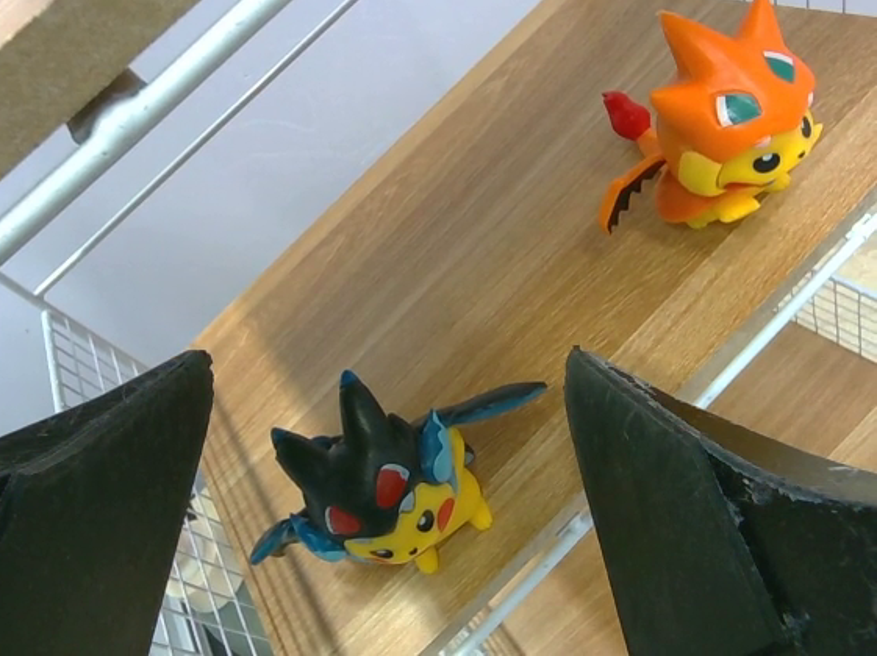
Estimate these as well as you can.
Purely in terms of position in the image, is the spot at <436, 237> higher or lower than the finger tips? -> Higher
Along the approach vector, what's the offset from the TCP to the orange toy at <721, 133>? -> 6.3 centimeters
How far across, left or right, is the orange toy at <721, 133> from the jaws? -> Right 9.5 centimeters
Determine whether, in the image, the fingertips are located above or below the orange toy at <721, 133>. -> Below
